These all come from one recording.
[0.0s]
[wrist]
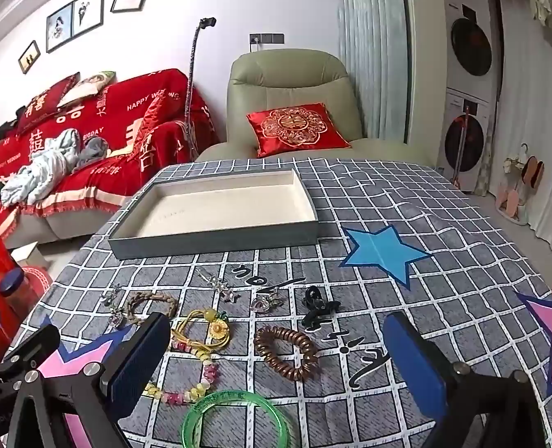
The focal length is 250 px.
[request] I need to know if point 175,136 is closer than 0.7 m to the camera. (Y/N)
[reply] N
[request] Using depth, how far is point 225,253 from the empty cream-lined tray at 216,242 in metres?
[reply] 0.019 m
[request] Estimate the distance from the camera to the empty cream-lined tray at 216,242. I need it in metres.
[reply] 0.313 m
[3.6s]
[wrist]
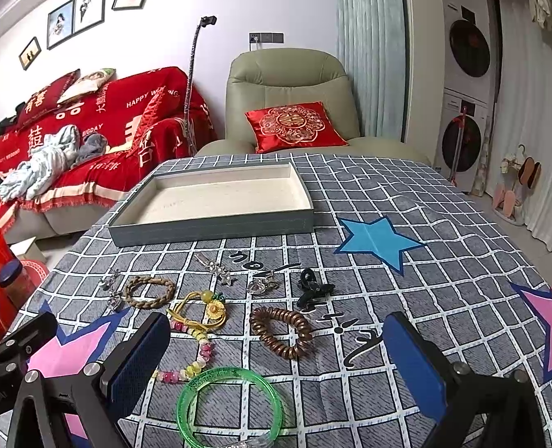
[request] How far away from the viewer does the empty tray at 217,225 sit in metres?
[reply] 0.318 m
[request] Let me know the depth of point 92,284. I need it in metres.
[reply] 0.257 m
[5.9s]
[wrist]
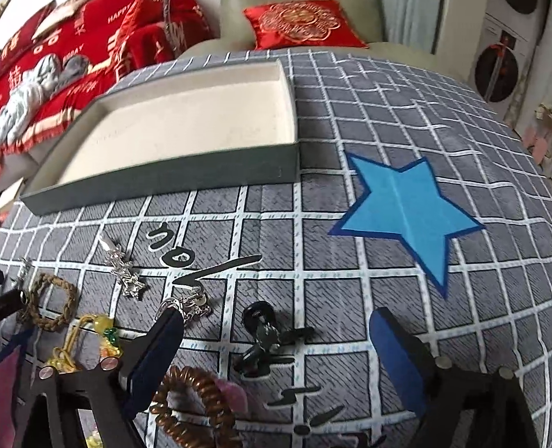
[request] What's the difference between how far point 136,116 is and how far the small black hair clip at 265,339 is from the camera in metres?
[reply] 0.166 m
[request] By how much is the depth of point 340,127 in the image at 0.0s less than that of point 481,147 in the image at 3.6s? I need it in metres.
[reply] 0.260 m
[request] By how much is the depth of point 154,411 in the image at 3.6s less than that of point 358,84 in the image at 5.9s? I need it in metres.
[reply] 0.166 m
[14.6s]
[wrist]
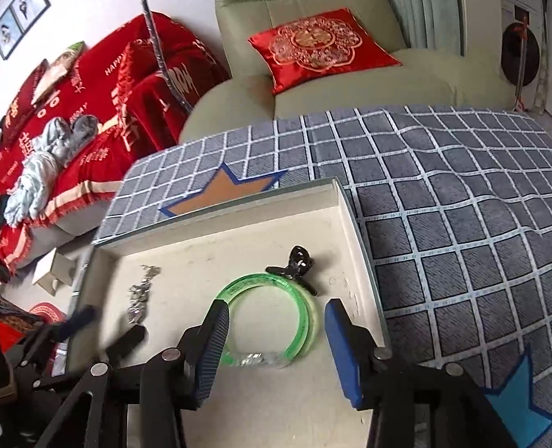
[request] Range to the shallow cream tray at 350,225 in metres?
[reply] 0.185 m
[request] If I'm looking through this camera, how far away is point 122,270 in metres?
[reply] 0.258 m
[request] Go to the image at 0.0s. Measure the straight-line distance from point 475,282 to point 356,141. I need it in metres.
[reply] 1.045 m
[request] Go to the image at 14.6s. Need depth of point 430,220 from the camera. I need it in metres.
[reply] 0.194 m
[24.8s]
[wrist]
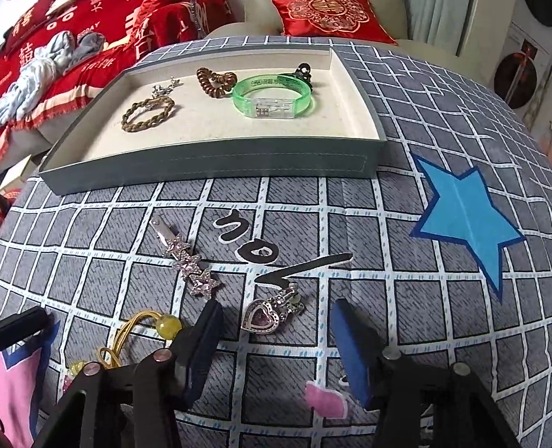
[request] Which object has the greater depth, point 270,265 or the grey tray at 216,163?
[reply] the grey tray at 216,163
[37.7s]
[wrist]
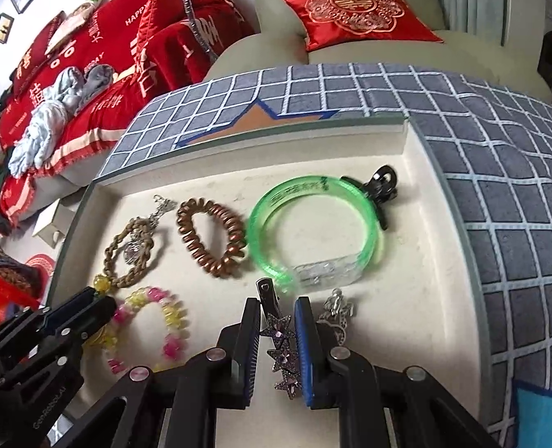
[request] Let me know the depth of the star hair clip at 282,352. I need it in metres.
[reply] 0.116 m
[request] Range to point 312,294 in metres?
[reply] 0.132 m
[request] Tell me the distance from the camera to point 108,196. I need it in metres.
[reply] 0.223 m
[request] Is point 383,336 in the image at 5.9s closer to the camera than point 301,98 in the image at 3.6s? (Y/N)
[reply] Y
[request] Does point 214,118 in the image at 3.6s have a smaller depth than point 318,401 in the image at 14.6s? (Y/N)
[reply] N
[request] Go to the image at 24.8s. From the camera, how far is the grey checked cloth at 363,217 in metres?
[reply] 0.156 m
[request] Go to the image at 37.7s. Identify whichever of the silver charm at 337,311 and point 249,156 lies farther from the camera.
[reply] point 249,156
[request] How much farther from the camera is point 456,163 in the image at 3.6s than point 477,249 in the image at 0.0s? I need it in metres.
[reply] 1.111 m
